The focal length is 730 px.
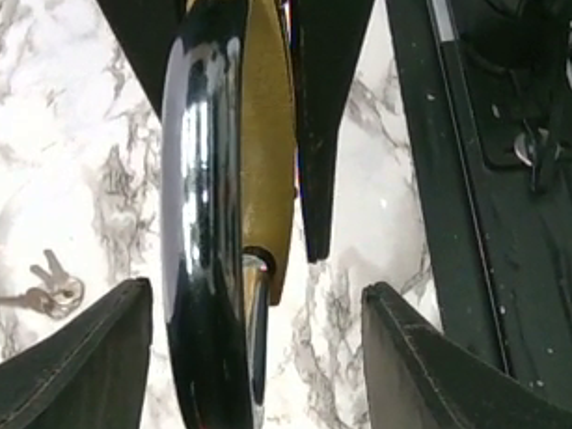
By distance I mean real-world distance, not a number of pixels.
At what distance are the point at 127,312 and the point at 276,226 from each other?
0.100ft

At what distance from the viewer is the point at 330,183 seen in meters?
0.17

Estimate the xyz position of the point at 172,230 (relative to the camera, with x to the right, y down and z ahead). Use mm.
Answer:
(-12, 2, 80)

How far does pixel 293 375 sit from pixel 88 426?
355mm

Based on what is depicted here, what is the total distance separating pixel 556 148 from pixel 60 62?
0.37 meters

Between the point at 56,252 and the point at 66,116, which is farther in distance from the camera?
the point at 66,116

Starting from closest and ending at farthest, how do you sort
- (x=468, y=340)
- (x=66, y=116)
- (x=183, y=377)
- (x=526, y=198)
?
(x=183, y=377)
(x=468, y=340)
(x=526, y=198)
(x=66, y=116)

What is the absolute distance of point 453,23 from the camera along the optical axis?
55.0 cm

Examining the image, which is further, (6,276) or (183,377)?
(6,276)

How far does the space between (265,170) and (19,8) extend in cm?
51.8

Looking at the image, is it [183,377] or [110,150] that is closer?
[183,377]

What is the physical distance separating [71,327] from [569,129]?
0.45 meters

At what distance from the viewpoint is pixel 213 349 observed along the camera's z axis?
0.08 metres

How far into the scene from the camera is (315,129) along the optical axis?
6.02 inches

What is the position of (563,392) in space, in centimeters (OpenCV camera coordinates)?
(16.6, 10.7, 43.7)

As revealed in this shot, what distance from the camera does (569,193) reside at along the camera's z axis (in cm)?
48.7

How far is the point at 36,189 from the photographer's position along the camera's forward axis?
0.51m

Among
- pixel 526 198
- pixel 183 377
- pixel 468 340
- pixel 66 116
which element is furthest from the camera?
pixel 66 116

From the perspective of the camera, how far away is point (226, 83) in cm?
8.4

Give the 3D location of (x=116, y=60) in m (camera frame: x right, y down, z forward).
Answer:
(-0.129, -0.117, 0.552)

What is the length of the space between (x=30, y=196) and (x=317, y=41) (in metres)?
0.41

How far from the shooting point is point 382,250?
47.8cm

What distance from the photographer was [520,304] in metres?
0.46
